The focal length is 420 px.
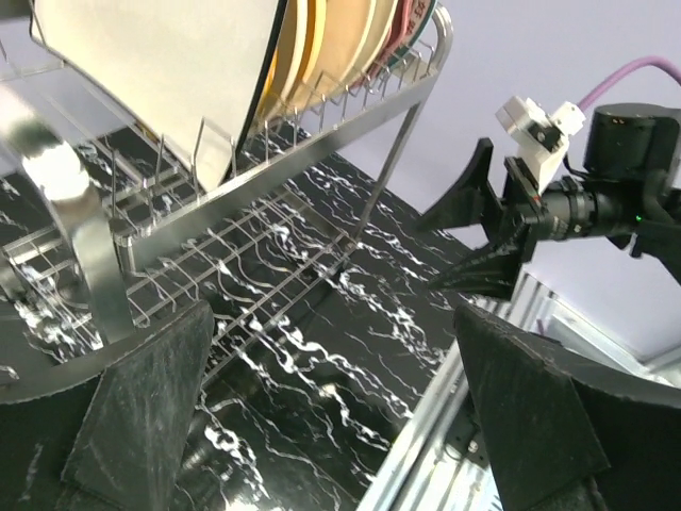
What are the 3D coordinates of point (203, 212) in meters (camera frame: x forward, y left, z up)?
(0.247, 0.082, 0.028)

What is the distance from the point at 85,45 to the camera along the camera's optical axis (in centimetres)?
29.8

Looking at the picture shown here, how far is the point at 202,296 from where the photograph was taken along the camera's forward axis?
1.990 feet

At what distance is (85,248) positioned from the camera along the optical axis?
0.657ft

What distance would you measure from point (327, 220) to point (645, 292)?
22.76 inches

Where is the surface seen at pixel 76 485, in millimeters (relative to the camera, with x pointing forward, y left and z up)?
(72, 46, -40)

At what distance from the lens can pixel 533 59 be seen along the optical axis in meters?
0.622

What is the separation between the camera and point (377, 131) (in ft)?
2.756

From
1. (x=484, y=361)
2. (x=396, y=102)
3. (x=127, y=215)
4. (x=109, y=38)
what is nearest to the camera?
(x=484, y=361)

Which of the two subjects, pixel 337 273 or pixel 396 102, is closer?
pixel 396 102

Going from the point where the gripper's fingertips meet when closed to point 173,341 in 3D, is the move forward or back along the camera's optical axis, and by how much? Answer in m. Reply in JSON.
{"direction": "back", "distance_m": 0.037}

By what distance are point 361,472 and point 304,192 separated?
0.492 metres

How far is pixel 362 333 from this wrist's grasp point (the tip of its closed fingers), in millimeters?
508

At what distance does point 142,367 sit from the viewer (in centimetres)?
9.4

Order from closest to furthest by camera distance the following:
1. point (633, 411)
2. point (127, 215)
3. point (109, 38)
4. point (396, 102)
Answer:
point (633, 411) < point (109, 38) < point (396, 102) < point (127, 215)

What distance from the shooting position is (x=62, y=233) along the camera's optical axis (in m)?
0.188

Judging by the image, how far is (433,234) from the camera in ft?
2.726

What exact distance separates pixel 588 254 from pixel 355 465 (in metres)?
0.555

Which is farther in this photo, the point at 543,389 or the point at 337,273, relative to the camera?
the point at 337,273

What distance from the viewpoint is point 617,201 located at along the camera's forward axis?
0.372 metres

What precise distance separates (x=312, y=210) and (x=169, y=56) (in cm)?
51.6

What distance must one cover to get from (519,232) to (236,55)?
0.248 meters

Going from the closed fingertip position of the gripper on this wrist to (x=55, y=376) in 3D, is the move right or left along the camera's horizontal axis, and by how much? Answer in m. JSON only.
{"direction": "left", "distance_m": 0.055}

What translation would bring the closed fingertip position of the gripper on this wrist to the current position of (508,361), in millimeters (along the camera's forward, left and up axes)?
(-46, -44, -6)

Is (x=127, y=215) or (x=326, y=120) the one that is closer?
(x=127, y=215)

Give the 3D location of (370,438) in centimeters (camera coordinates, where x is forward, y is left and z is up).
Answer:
(55.5, -3.9, -24.0)

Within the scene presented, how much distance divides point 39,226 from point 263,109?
0.498 meters
